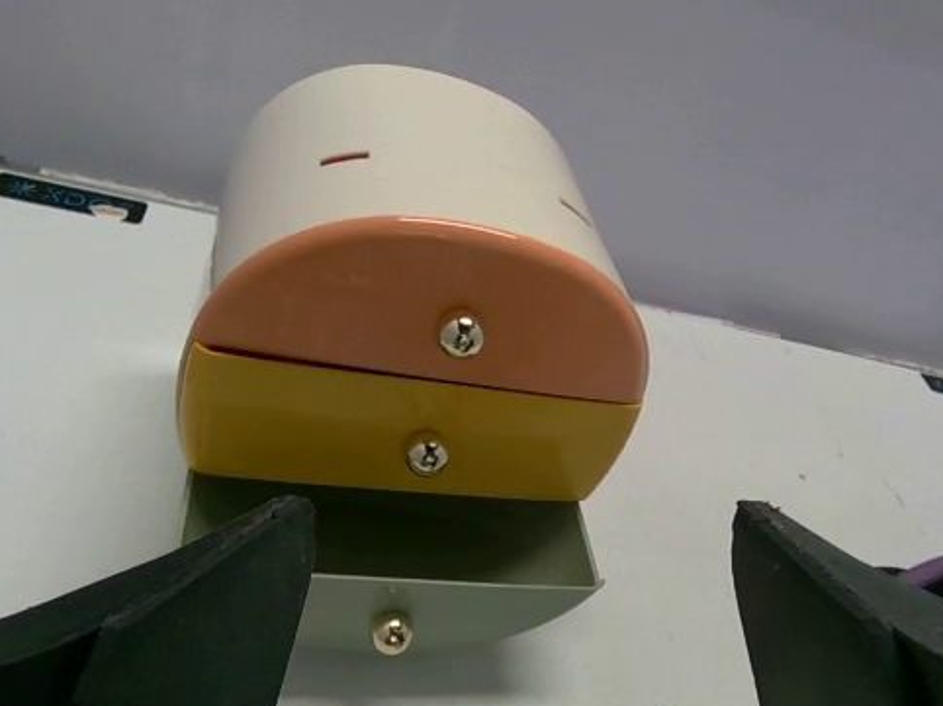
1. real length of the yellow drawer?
Judging from the image, the yellow drawer is about 22.0 cm long.
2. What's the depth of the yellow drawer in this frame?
As far as I can tell, the yellow drawer is 35.7 cm from the camera.
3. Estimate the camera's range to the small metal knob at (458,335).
Measured from the camera, the small metal knob at (458,335) is 33.5 cm away.
